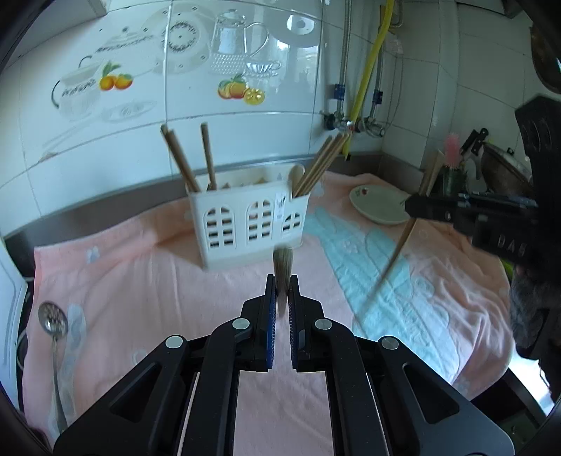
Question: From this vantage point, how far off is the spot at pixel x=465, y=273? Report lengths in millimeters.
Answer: 350 mm

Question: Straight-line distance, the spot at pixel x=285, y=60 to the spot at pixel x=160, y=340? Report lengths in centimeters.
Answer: 54.4 cm

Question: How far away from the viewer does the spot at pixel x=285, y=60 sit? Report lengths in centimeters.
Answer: 35.6 cm

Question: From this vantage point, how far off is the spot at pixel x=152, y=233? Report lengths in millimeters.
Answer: 352 mm

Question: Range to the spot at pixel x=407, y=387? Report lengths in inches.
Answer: 1.7 in

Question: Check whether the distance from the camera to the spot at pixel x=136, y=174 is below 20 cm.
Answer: no

